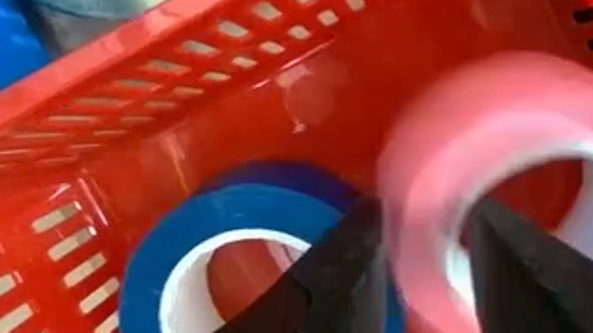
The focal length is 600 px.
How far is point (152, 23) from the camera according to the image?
0.086 m

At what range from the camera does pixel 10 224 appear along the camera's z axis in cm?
13.9

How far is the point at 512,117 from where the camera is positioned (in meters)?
0.109

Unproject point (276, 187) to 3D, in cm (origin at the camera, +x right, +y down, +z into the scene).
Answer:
(-0.4, 0.4, 12.8)

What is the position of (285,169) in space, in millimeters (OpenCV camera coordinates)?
(-2, 0, 141)

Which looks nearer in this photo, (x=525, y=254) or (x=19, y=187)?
(x=525, y=254)

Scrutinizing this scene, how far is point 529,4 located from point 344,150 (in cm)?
5.6

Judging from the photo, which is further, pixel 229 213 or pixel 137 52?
pixel 229 213

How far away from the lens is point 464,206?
0.112 m

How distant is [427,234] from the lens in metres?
0.116

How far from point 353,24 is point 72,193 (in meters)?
0.081

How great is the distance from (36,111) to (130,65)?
0.66 inches

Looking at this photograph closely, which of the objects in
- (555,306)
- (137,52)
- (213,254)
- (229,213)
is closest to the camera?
(555,306)

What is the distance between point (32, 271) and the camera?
0.462ft

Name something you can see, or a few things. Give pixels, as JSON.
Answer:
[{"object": "pink tape roll", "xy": [592, 160]}, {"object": "blue tape roll", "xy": [228, 254]}]

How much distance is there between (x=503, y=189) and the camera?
0.137 metres

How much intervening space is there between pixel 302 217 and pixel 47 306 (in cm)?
6.0

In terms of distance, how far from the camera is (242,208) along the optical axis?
12.9 centimetres
